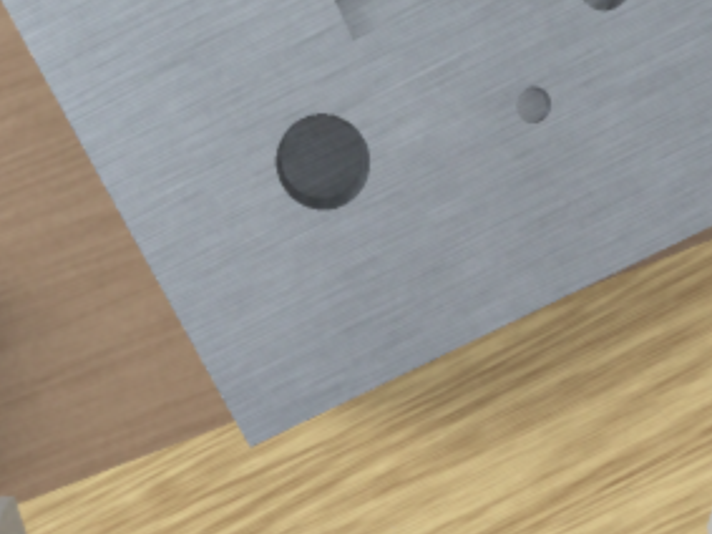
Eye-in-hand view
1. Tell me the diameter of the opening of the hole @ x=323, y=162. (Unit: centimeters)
3.3cm
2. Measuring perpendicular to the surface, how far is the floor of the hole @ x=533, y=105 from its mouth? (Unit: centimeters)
0.7cm
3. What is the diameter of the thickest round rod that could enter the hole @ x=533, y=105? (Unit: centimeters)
1.2cm
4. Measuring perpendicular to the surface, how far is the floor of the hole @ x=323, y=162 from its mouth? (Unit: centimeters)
5.4cm
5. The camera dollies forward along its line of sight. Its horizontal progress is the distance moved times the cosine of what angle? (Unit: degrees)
81 deg
